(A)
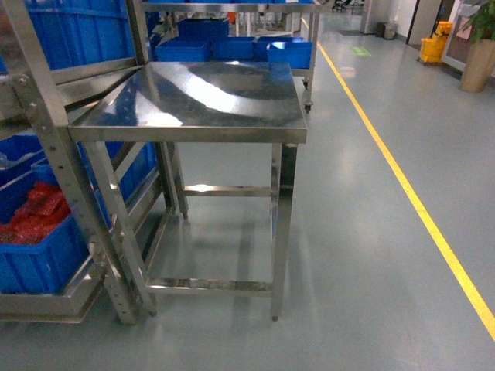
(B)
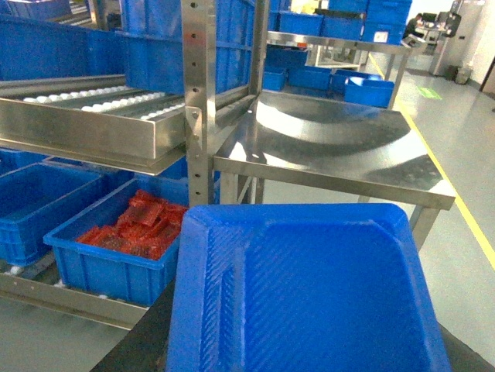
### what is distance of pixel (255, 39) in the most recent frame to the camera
Roughly 1133 millimeters.

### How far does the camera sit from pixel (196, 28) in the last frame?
Roughly 569 millimeters.

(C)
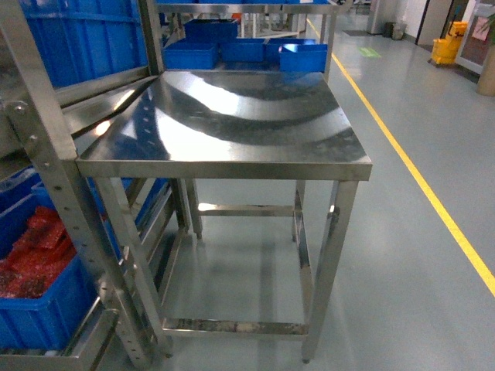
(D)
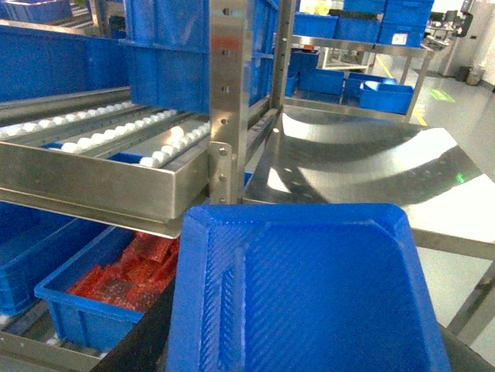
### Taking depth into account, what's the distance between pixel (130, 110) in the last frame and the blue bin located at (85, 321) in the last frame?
Roughly 567 millimeters.

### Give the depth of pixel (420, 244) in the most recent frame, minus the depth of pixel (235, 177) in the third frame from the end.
-209 millimeters.

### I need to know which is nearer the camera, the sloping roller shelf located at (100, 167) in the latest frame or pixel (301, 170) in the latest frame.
The sloping roller shelf located at (100, 167) in the latest frame.

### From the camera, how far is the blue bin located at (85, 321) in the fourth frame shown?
Roughly 715 millimeters.

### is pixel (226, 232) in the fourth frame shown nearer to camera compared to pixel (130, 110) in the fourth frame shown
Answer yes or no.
Yes.

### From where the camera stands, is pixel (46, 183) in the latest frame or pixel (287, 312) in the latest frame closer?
Pixel (287, 312) in the latest frame.

